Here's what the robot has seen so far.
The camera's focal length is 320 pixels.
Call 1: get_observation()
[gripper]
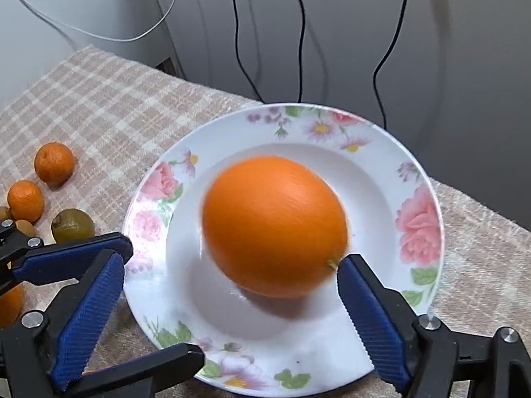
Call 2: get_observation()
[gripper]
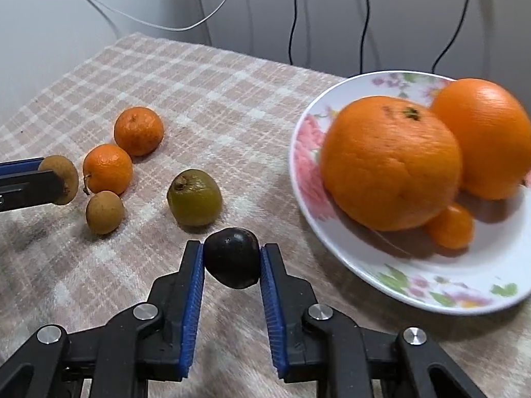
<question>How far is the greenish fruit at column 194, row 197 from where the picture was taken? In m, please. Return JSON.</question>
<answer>{"value_m": 0.171}</answer>
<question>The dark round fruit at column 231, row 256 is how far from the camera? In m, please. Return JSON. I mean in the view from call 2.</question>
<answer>{"value_m": 0.112}</answer>
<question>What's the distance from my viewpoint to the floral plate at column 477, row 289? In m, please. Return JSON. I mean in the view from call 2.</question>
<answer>{"value_m": 0.099}</answer>
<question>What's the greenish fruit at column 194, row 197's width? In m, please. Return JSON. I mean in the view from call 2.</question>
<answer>{"value_m": 0.031}</answer>
